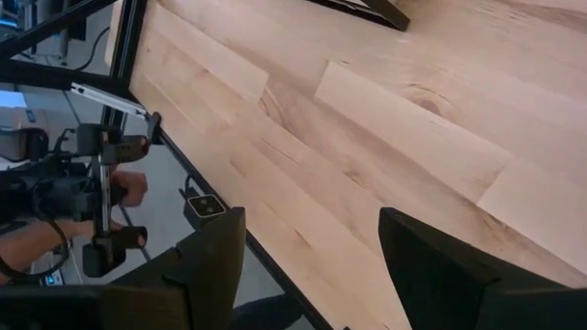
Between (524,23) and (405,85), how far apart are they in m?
0.091

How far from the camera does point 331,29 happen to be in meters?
0.330

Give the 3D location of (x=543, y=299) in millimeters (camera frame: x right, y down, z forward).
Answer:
(37, 20, 47)

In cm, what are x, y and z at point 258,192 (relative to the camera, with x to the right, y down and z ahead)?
(-4.7, 3.6, 41.1)

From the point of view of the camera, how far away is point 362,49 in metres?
0.307

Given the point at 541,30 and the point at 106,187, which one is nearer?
the point at 541,30

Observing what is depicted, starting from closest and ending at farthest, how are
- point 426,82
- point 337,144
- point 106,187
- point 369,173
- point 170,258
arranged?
point 170,258, point 426,82, point 369,173, point 337,144, point 106,187

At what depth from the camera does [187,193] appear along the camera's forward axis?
46.2 cm

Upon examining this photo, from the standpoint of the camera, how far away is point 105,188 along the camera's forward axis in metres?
0.381

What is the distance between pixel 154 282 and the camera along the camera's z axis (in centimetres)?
5.7

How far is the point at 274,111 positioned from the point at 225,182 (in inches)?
5.49

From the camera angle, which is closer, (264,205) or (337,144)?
(337,144)

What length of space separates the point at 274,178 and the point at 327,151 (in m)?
0.087

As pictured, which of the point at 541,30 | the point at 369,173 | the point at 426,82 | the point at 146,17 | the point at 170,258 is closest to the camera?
the point at 170,258

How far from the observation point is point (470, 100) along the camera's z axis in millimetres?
246

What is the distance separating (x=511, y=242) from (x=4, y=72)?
2.647 feet

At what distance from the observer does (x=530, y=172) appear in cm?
22.2

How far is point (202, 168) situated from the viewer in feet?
1.642

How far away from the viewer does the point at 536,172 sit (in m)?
0.220

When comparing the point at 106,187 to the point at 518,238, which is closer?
the point at 518,238

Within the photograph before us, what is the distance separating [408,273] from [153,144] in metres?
0.611

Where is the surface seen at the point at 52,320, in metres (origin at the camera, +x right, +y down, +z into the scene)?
(-0.028, 0.018, 0.035)

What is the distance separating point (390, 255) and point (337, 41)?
0.912ft
